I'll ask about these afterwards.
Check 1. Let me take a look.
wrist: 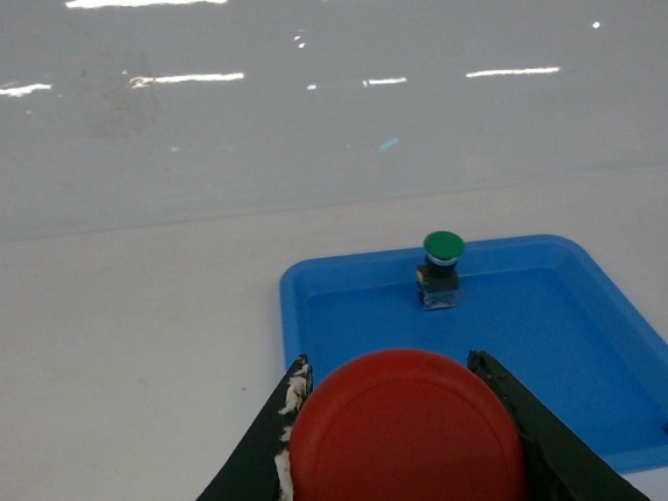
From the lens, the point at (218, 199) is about sixty-three centimetres away.
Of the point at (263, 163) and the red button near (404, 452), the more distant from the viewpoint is the point at (263, 163).
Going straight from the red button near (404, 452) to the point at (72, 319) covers fifty centimetres.
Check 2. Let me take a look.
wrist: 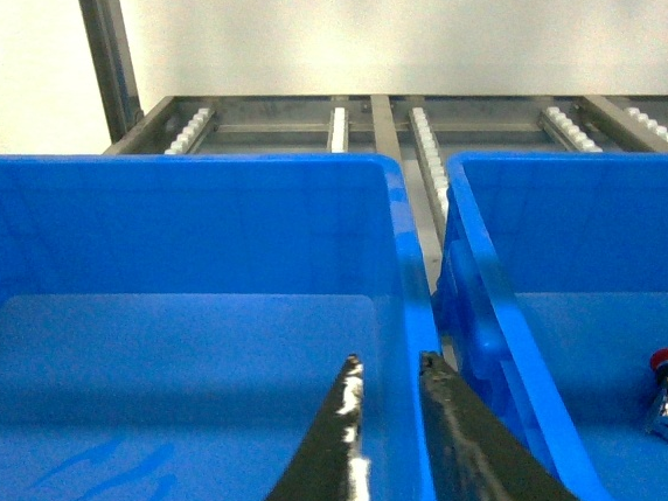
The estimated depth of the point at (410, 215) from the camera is thirty-four centimetres.
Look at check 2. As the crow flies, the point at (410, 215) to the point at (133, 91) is seventy-three centimetres.
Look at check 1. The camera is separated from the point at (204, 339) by forty-six centimetres.
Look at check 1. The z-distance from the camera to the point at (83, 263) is fifty-six centimetres.
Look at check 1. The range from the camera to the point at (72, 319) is forty-nine centimetres.
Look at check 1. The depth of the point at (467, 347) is forty-three centimetres.
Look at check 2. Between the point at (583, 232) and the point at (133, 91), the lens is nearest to the point at (583, 232).
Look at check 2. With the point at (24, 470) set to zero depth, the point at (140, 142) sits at fifty centimetres.
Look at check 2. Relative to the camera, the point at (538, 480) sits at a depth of seven centimetres.
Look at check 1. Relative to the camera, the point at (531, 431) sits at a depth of eight centimetres.
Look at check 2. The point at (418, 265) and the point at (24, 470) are thirty-three centimetres apart.
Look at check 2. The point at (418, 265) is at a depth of twenty-nine centimetres.
